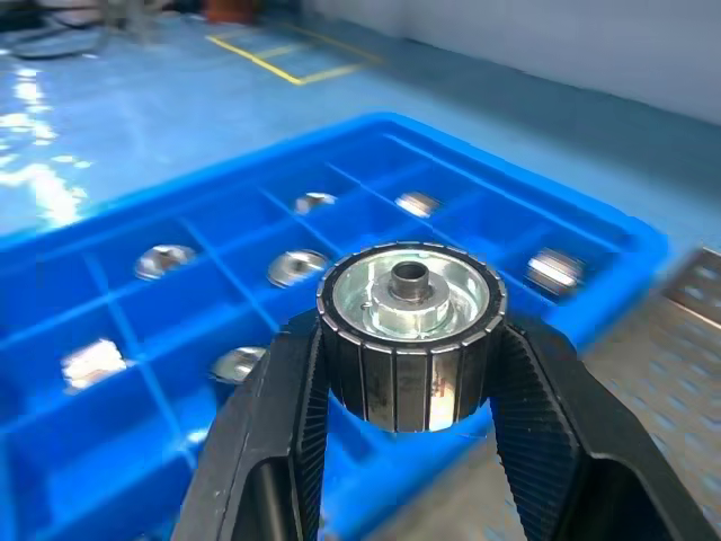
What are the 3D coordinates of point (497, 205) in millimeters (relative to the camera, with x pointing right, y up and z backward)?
(92, 41, -287)

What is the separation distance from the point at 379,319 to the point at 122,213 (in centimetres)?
23.0

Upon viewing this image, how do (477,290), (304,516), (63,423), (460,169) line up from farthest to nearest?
(460,169) → (63,423) → (477,290) → (304,516)

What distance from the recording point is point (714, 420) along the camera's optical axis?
22.5 cm

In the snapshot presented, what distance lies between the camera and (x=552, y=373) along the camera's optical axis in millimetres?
69

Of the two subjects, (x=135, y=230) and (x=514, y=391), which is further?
(x=135, y=230)

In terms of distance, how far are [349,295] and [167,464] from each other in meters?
0.114

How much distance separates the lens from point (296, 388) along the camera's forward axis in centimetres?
6.7

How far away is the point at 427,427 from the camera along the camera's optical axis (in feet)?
0.267

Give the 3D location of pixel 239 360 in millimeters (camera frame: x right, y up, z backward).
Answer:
(-56, -44, -217)

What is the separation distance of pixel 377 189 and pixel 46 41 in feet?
2.825

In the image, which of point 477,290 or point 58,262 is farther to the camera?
point 58,262

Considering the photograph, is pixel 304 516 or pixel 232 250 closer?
pixel 304 516

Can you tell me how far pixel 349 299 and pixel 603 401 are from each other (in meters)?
0.047

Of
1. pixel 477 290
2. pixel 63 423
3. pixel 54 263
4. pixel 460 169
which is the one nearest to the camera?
pixel 477 290

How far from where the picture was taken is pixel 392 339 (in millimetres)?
76

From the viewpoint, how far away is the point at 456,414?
0.268 feet

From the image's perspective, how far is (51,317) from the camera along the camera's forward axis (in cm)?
25.4

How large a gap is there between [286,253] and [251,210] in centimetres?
5.4

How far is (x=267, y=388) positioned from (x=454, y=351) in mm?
30

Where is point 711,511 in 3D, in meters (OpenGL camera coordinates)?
(0.156, -0.106, -0.192)

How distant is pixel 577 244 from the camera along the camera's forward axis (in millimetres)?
248

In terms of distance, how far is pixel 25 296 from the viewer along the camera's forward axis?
24.1 centimetres
